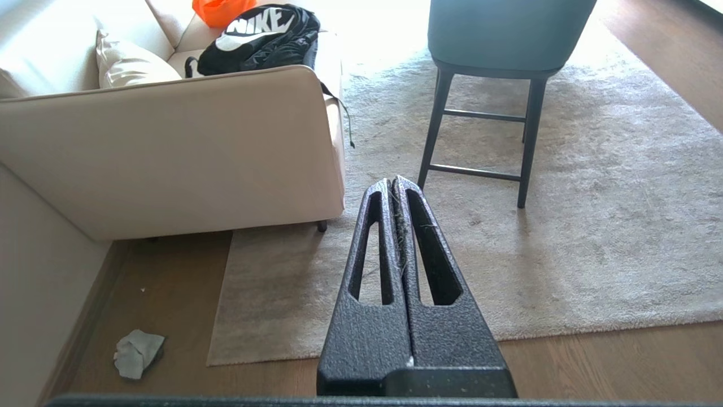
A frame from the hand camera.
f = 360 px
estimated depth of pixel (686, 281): 1093 millimeters.
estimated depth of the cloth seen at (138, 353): 1048 millimeters.
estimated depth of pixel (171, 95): 802 millimeters.
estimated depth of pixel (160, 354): 1098 millimeters.
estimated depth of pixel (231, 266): 1264 millimeters.
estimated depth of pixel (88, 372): 1081 millimeters.
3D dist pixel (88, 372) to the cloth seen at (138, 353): 186 millimeters.
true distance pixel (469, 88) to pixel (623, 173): 786 millimeters.
